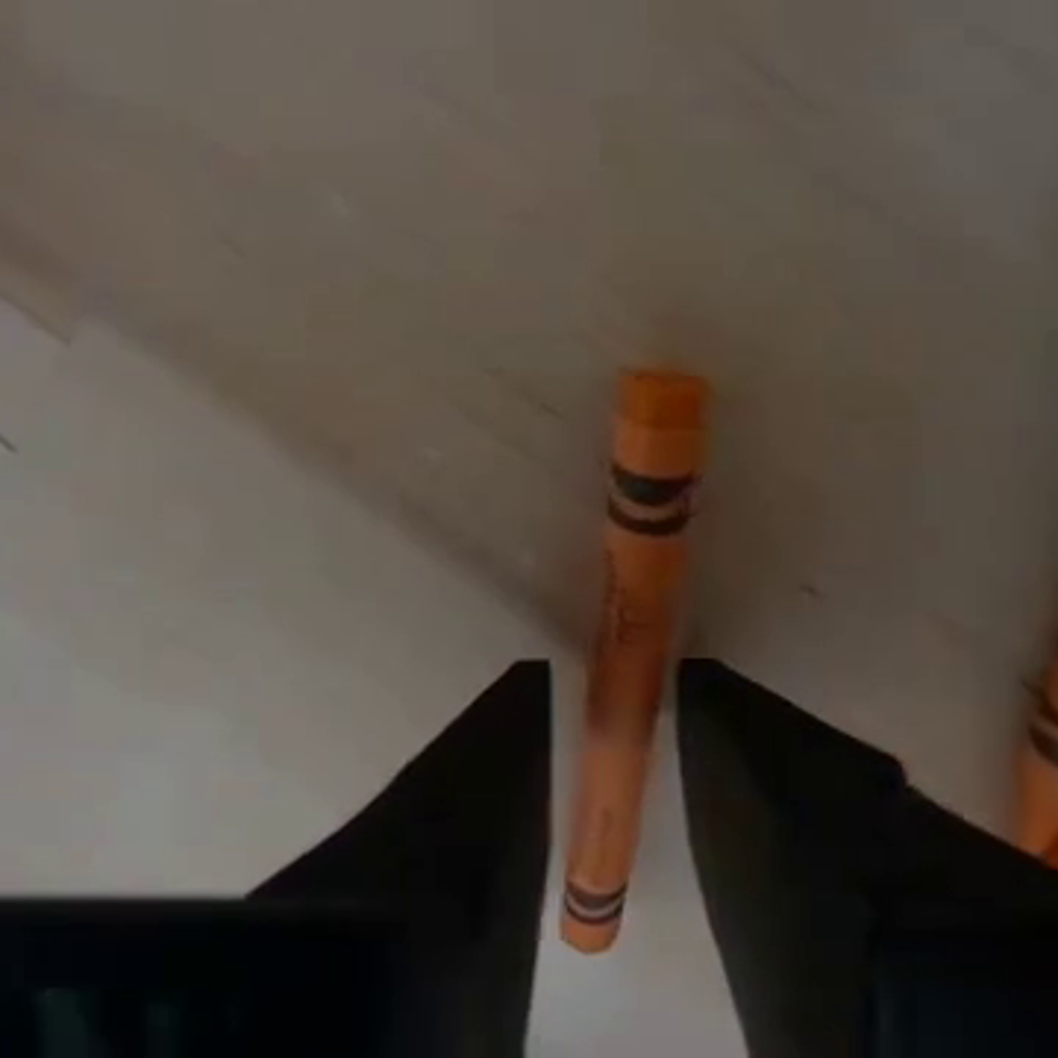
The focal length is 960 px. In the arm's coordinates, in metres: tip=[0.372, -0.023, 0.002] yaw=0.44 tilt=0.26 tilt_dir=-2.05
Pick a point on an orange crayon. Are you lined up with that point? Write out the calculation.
Orange crayon: at (621, 630)
Where the gripper would land: (635, 704)
Offset right in the picture: about -0.001 m
Offset up in the picture: about 0.012 m
Picture right, in the arm's axes = (cos(yaw), sin(yaw)) = (cos(0.44), sin(0.44)) = (0.905, 0.426)
Picture up, in the arm's axes = (-sin(yaw), cos(yaw)) = (-0.426, 0.905)
Move = offset right * picture right + offset up * picture up = -0.001 * (0.905, 0.426) + 0.012 * (-0.426, 0.905) = (-0.006, 0.010) m
New position = tip + move = (0.372, -0.023) + (-0.006, 0.010) = (0.366, -0.013) m
Length of the move = sqrt((-0.006)^2 + 0.010^2) = 0.012 m
Lined up (within 0.02 m)? 0.012 < 0.02, so yes
